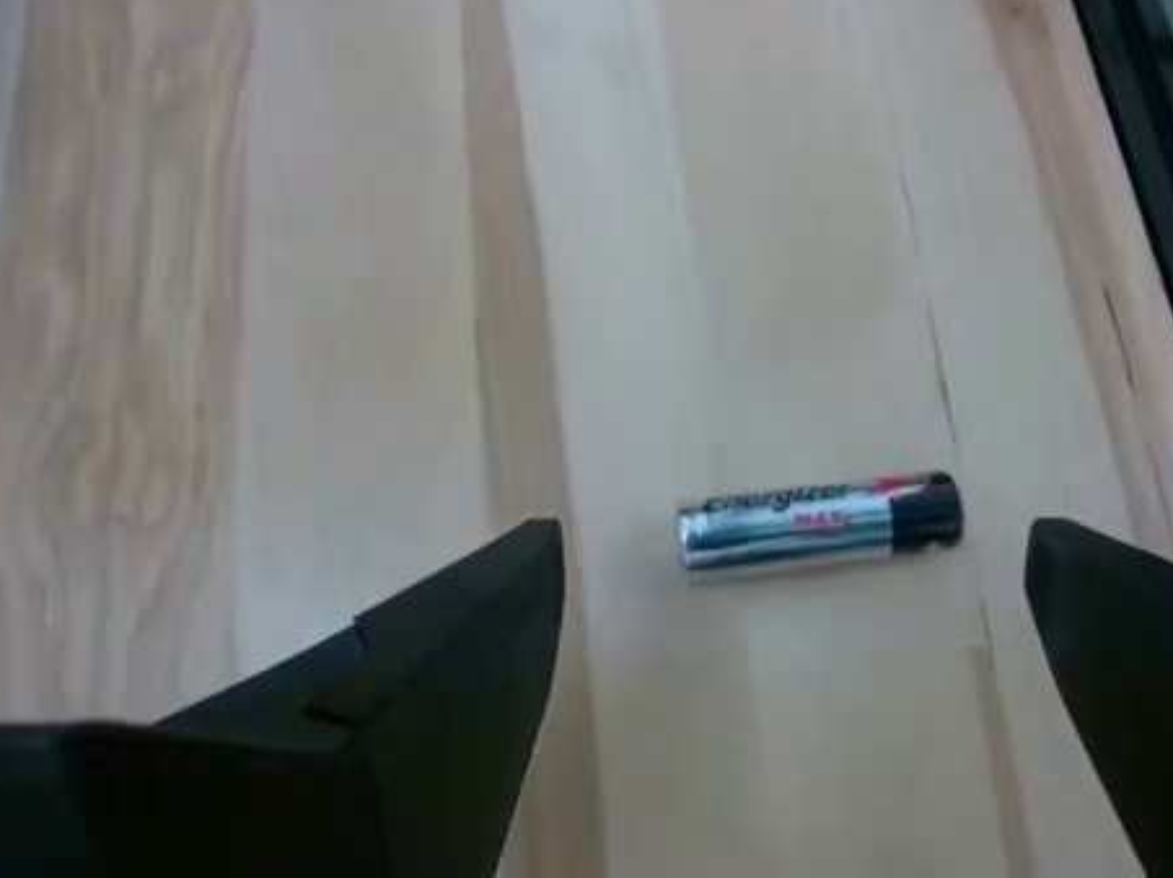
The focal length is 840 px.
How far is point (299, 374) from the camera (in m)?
0.158
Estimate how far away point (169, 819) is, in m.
0.040
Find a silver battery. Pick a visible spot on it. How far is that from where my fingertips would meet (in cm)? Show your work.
Where the fingertips would meet: at (793, 567), depth ≈ 11.0 cm
Silver battery: at (816, 521), depth ≈ 14.5 cm
Ahead = object depth - fingertip depth = 14.5 - 11.0 = 3.5 cm
Right of the fingertips ≈ 0.7 cm
Down from the fingertips ≈ -0.1 cm
Distance = sqrt(ahead^2 + right^2 + down^2) = sqrt(3.5^2 + 0.7^2 + (-0.1)^2) = 3.6 cm
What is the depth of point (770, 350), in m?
0.167
